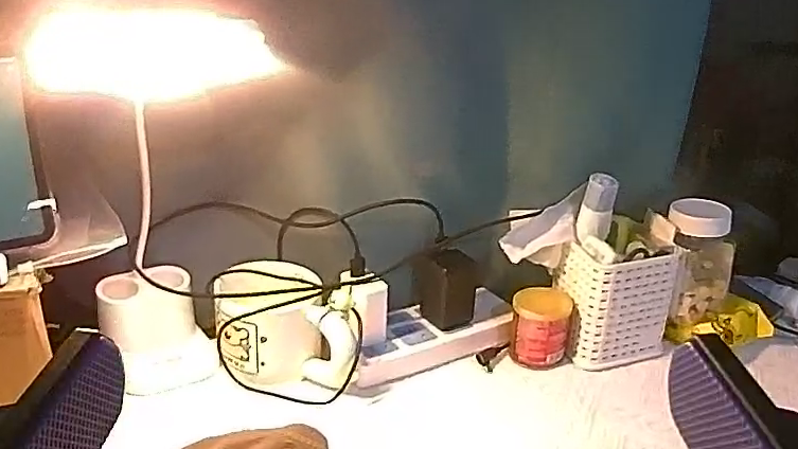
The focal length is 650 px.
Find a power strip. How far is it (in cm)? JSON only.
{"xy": [433, 333], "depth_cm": 58.9}
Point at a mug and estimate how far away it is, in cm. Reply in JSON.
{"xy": [276, 321], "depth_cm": 52.3}
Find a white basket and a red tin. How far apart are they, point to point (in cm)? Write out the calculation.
White basket: pixel (615, 301), depth ~ 55.1 cm
Red tin: pixel (539, 326), depth ~ 56.6 cm
Difference in the image plane ~ 7.1 cm
Depth difference = 56.6 - 55.1 = 1.5 cm
Distance = sqrt(difference in the image plane**2 + depth difference**2) = sqrt(7.1**2 + 1.5**2) = 7.3 cm
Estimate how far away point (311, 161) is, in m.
0.566
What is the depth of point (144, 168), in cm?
50.2
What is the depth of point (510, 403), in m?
0.528
